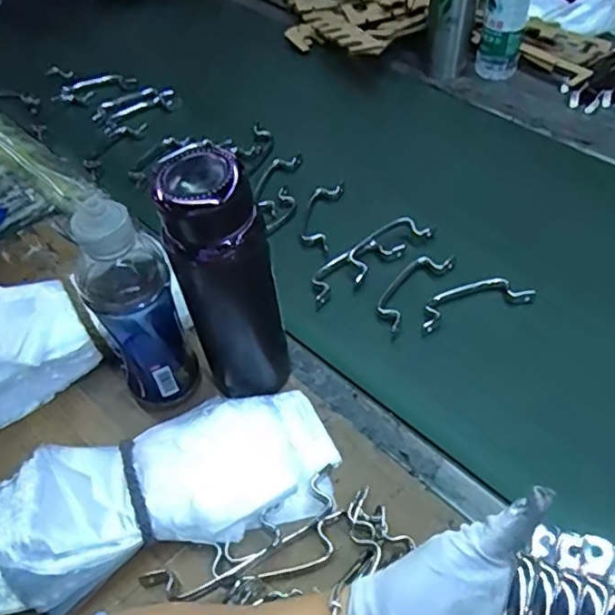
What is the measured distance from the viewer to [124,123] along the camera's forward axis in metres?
0.909

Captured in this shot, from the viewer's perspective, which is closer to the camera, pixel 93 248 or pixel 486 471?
pixel 93 248

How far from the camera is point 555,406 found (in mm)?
965

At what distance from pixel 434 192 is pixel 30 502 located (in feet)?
2.288

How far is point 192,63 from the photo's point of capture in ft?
3.465

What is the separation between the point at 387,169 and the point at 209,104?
0.960ft

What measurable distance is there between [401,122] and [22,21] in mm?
780

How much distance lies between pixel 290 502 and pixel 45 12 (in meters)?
1.121

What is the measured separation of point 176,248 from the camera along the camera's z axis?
45.8 cm

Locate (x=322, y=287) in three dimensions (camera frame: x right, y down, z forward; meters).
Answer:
(0.017, -0.019, 0.660)

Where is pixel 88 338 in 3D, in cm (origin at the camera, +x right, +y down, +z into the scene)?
(-21.2, 3.2, 58.3)

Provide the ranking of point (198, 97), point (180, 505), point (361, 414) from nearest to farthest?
point (180, 505) < point (361, 414) < point (198, 97)

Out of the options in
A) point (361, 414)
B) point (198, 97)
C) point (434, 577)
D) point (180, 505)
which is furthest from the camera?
point (198, 97)

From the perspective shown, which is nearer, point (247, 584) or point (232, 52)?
point (247, 584)

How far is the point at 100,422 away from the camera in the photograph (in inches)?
23.18

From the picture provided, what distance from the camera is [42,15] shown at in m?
1.209

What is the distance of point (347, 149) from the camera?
88.4cm

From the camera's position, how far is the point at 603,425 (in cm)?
93.3

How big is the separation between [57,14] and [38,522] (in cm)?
109.9

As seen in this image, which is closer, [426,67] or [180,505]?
[180,505]

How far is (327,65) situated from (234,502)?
771mm

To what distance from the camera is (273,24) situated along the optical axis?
1104 mm

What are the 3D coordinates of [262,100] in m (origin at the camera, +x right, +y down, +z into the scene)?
(-0.067, -0.308, 0.940)
